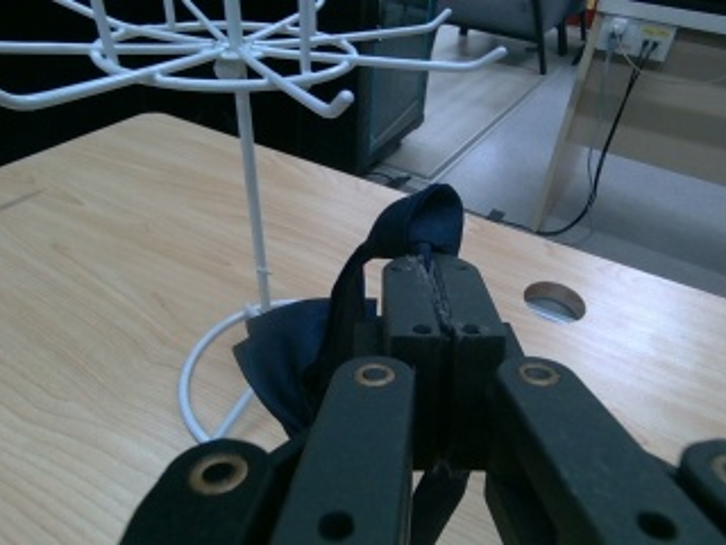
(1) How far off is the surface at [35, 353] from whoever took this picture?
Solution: 33.6 centimeters
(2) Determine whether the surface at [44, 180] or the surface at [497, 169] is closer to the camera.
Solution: the surface at [44, 180]
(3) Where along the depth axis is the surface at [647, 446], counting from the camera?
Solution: 29.3 centimeters
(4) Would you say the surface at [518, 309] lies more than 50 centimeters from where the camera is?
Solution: nope
